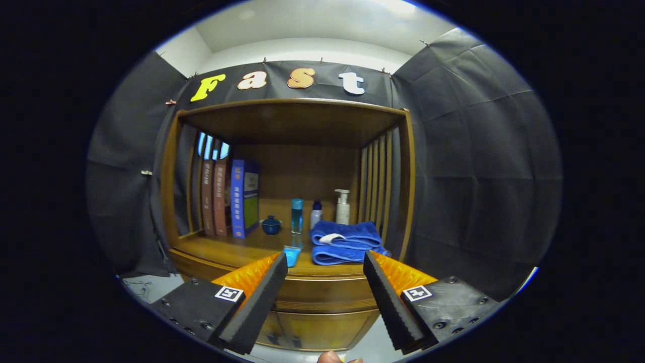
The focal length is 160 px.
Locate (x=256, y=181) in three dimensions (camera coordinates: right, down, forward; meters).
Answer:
(-0.259, -0.027, 0.576)

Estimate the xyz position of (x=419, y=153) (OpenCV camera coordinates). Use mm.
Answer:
(584, -249, 899)

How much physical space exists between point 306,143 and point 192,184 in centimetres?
43.9

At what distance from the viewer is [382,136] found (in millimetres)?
431

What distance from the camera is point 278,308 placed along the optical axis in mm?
271

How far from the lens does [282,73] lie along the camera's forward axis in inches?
37.01

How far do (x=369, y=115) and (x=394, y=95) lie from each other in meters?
1.09

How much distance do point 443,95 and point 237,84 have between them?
55.86 inches

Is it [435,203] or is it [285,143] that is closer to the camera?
[285,143]

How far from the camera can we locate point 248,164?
0.48 meters

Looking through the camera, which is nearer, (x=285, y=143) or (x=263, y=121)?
(x=263, y=121)

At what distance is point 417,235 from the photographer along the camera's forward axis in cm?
85.4

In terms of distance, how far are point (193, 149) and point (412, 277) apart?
21.23 inches

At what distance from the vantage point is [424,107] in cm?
79.6

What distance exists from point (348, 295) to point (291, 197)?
44.7 cm

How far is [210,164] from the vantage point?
40.3cm

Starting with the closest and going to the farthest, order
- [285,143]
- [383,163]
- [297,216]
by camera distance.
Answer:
[383,163] → [297,216] → [285,143]

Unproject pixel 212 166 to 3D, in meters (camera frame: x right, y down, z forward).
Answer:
(-0.341, -0.074, 0.408)

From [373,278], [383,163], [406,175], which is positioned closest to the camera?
[373,278]

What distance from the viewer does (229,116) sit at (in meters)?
0.30

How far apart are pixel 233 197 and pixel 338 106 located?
0.40 meters

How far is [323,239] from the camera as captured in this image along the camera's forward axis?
1.141 feet

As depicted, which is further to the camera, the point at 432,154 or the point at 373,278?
the point at 432,154
